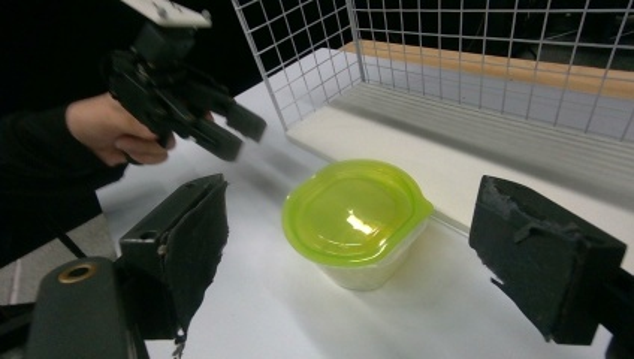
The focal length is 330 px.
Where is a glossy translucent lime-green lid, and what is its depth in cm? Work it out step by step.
Position in the image: (358, 207)
Endpoints: (301, 252), (405, 174)
Size in pixels = sqrt((405 - 301)^2 + (252 - 174)^2) = 130 px
Actual size: about 9.9 cm
Depth = focal length * actual size / size in pixels = 330 * 9.9 / 130 = 25.1 cm
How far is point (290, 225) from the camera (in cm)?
24.4
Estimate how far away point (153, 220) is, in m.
0.068
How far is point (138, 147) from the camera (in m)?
0.325
